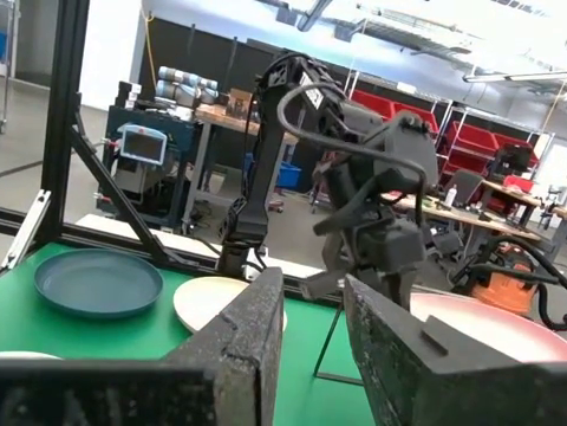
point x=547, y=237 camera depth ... 11.1ft
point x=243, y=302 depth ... 0.3ft
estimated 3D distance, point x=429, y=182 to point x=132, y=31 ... 15.6ft
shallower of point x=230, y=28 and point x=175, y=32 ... Point x=175, y=32
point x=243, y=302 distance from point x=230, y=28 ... 16.9ft
